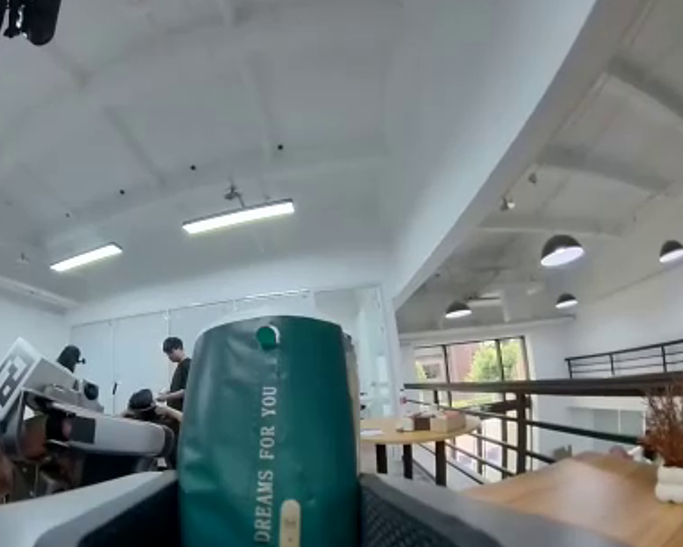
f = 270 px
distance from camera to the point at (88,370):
10.9 ft.
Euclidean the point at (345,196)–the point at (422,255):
5.6 ft.
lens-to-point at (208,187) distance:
11.5 ft.
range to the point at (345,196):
14.2 ft.
